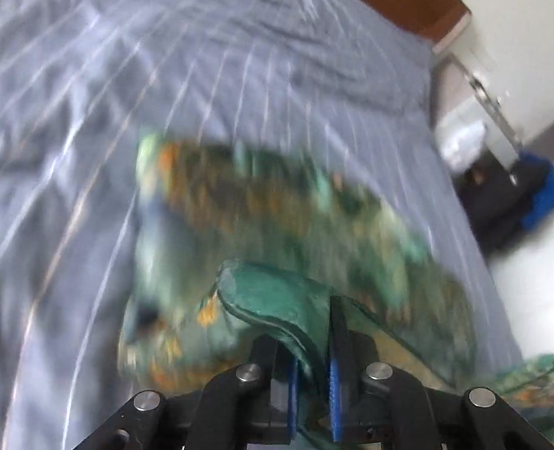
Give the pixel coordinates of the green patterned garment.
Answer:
(292, 231)

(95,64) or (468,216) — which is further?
(468,216)

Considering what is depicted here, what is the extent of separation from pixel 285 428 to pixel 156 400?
0.031 metres

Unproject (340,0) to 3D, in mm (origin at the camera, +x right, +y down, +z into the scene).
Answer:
(266, -1027, 1253)

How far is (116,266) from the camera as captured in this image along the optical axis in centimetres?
26.2

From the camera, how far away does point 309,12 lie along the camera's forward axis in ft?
3.593

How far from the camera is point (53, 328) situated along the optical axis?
20.3 centimetres

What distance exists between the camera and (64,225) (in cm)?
24.9

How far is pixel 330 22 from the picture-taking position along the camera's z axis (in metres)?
1.158

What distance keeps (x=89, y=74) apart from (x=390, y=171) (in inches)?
24.75

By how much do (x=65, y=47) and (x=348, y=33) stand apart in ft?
3.939

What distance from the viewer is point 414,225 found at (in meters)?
0.657

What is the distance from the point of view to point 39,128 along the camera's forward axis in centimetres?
27.0

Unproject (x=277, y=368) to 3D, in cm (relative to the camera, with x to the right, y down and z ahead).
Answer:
(0.0, 3.8, 8.4)

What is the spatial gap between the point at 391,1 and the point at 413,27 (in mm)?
208

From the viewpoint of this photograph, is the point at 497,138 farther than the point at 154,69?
Yes

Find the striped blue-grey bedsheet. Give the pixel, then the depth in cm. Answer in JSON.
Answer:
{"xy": [44, 134], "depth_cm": 27.2}

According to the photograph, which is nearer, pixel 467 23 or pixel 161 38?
pixel 161 38

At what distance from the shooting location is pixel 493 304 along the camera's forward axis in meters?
0.717
